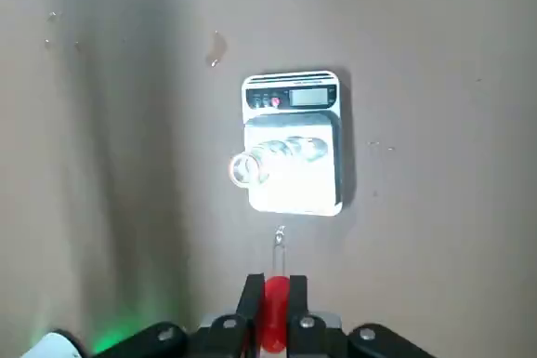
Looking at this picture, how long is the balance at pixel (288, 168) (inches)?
~8.0in
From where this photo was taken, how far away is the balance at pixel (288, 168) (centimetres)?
~52.1cm
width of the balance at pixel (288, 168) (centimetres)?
~14.3cm
